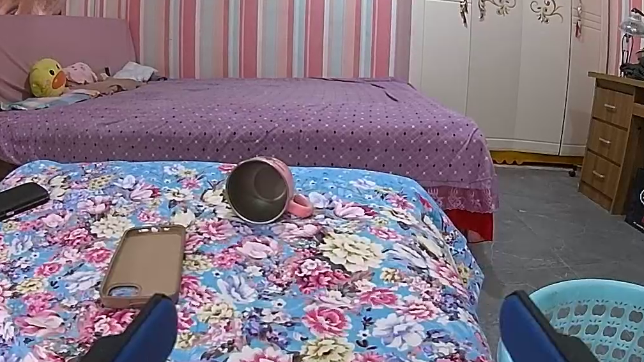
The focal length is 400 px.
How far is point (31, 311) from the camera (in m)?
0.26
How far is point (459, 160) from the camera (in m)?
1.15
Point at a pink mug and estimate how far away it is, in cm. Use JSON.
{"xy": [262, 193], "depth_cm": 48.9}
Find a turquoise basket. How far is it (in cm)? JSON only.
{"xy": [631, 325], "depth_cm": 30.3}
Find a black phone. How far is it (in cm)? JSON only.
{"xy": [3, 205], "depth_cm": 42.0}
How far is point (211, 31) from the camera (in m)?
2.90
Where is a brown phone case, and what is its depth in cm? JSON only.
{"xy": [145, 265], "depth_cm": 35.1}
